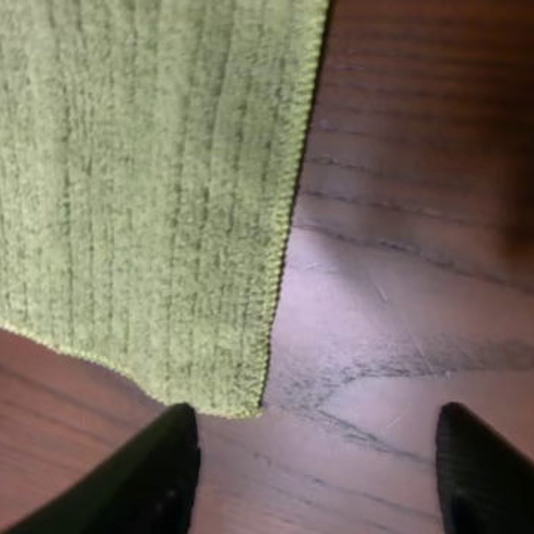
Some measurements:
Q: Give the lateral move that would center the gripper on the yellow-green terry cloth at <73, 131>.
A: left: 71 mm
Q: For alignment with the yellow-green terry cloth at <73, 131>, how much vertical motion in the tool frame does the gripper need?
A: up: 48 mm
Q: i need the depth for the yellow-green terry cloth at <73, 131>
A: 143 mm
